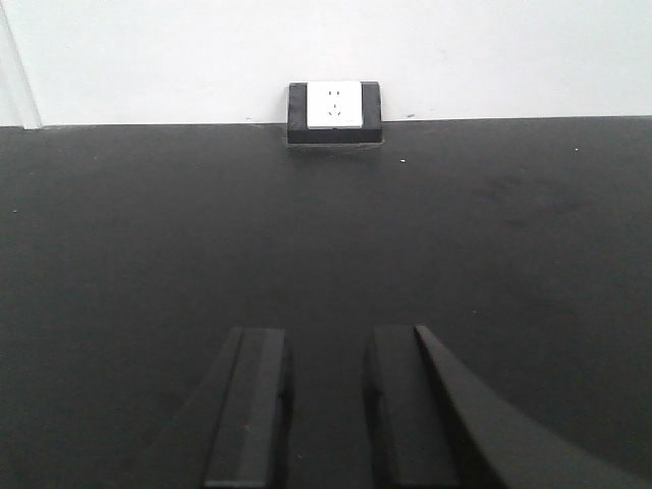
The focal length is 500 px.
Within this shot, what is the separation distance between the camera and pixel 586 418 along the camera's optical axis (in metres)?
0.373

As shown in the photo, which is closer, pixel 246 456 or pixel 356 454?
pixel 246 456

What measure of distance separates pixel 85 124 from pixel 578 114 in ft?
2.728

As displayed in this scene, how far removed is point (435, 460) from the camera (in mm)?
76

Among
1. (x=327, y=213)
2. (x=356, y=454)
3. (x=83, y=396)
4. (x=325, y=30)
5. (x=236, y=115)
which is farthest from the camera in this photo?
(x=236, y=115)

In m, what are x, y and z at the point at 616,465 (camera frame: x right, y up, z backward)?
(0.196, -0.160, -0.343)

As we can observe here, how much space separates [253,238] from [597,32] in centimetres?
62.2

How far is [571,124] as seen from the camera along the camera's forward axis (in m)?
0.821

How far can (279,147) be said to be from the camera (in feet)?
2.560

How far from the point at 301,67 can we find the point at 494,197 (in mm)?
375

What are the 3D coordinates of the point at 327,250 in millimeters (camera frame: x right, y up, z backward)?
(2, -24, -552)

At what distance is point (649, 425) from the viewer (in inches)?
14.39

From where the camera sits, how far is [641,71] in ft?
2.657

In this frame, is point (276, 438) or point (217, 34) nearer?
point (276, 438)

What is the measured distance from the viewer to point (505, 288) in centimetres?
49.3

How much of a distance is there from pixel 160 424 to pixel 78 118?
65.3cm

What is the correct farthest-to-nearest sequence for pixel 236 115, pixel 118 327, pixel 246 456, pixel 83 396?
pixel 236 115
pixel 118 327
pixel 83 396
pixel 246 456

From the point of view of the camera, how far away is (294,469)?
13.57 inches

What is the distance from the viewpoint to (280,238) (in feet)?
1.877

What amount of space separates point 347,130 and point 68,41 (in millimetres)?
454

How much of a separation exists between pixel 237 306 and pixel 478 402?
0.412 meters

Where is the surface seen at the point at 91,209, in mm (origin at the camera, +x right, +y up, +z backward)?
(-294, 23, -634)
